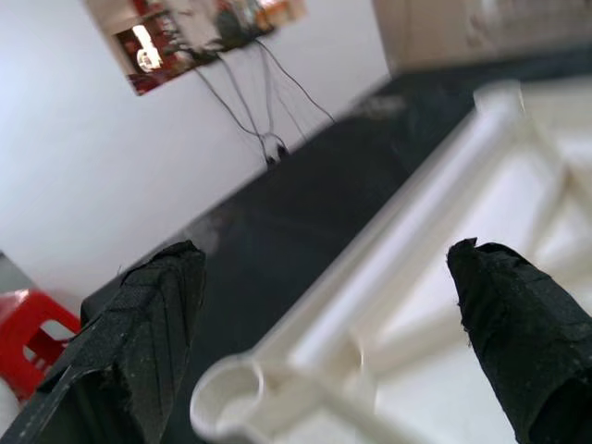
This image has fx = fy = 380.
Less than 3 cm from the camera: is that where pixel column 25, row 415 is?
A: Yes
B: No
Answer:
B
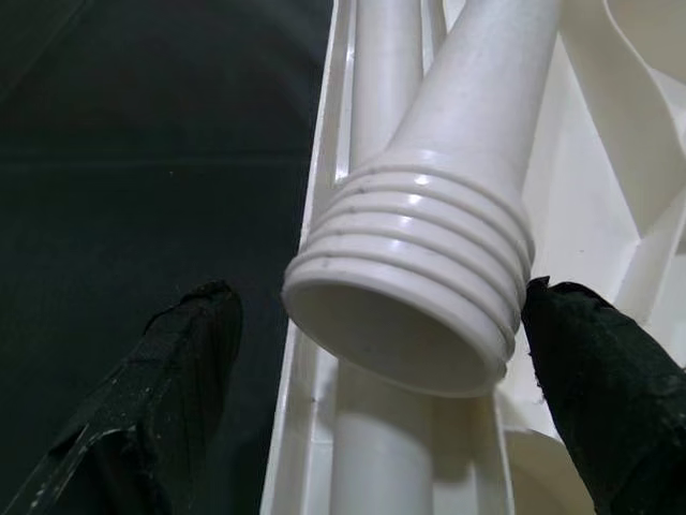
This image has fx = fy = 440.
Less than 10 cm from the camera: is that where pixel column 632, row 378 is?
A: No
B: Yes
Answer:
B
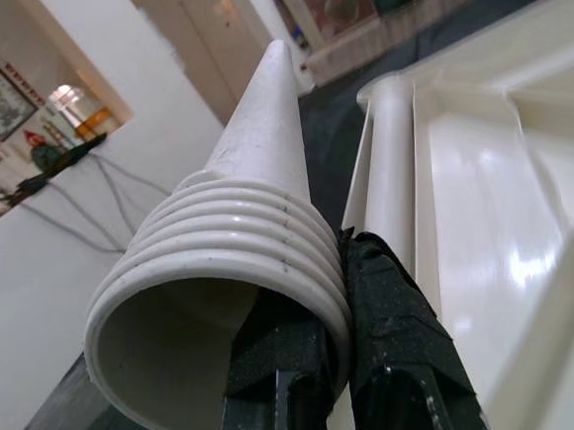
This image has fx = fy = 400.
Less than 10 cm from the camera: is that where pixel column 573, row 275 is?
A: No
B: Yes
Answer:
A
